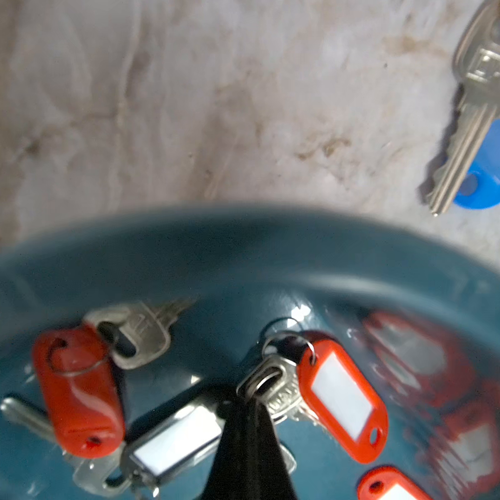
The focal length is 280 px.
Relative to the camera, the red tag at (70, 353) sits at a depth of 84 millimeters.
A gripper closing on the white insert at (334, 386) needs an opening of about 13 millimeters.
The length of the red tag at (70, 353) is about 44 millimeters.
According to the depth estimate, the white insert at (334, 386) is 95 millimeters from the camera.
